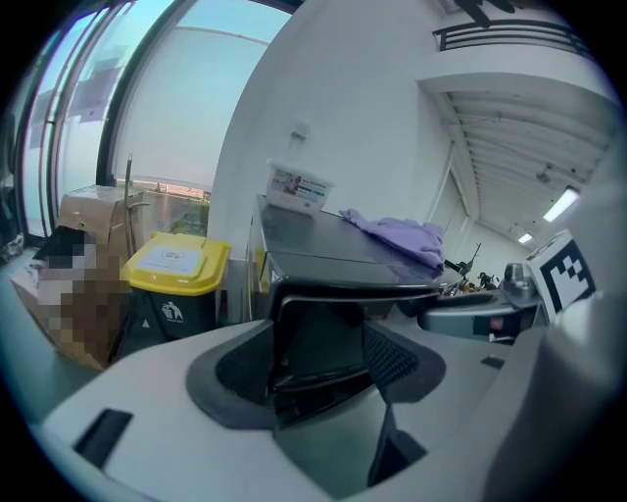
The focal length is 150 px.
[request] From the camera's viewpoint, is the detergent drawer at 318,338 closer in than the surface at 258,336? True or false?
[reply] false
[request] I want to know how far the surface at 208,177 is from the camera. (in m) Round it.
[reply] 0.79
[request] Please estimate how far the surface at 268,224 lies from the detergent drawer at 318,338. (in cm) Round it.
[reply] 11
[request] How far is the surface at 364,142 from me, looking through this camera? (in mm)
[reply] 891
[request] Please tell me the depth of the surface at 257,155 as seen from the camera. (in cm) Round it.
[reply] 67
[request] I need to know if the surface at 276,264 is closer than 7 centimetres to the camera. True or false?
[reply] false
